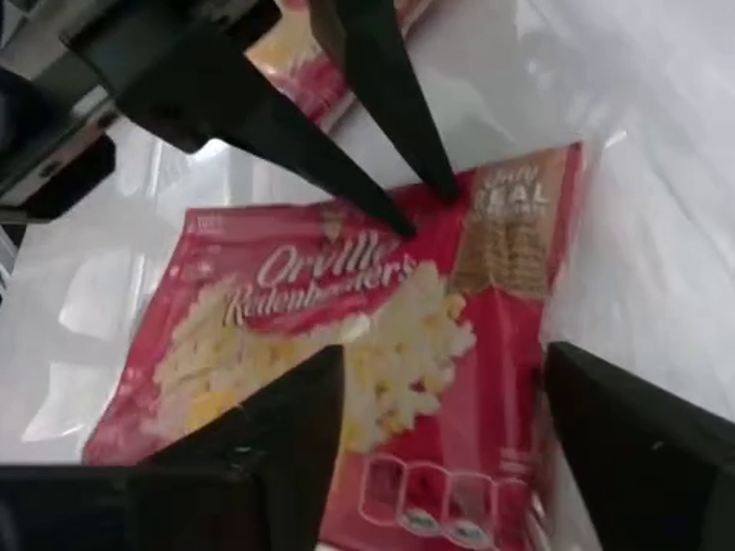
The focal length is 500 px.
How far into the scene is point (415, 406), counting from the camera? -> 4.5 inches.
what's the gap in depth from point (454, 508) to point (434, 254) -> 0.9 inches.
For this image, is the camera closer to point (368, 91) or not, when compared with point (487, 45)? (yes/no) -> Yes.
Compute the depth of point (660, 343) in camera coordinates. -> 3.7 inches.
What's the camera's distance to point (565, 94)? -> 5.2 inches.
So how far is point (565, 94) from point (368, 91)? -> 2.1 inches.
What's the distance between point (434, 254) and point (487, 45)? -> 3.1 inches.
